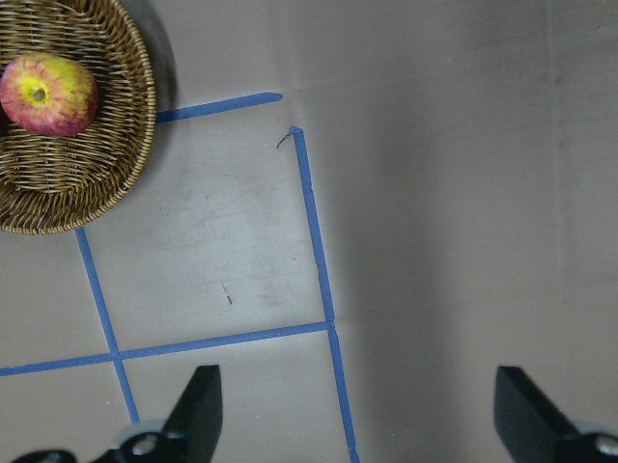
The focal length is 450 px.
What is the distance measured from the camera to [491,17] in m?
0.40

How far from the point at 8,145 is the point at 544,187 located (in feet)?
1.72

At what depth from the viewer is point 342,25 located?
40.7cm

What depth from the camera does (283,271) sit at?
0.46 metres

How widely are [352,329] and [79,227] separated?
0.942 ft

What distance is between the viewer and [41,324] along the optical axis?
1.579 ft

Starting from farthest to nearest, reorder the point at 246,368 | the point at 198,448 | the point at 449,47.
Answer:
the point at 246,368 > the point at 449,47 > the point at 198,448

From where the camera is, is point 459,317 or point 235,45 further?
point 459,317

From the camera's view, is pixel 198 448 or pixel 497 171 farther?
pixel 497 171

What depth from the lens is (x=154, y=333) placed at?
0.48 metres

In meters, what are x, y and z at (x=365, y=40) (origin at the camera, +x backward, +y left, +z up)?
(-0.409, -0.048, 0.174)

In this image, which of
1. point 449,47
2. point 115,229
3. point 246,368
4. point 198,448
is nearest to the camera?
point 198,448

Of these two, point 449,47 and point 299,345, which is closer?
point 449,47

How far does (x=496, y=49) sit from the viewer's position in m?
0.41

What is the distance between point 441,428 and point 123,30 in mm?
512

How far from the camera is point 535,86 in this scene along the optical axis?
0.41 meters

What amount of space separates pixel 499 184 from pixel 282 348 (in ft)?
0.91

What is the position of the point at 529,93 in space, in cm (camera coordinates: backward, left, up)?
(-41.5, -20.1, 12.8)

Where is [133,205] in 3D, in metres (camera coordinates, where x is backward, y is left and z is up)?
(-0.449, 0.180, 0.025)

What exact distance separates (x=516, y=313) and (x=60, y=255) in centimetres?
47.6

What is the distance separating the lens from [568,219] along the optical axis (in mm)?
440

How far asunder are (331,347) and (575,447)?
1.253 ft

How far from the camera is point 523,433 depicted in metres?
0.12
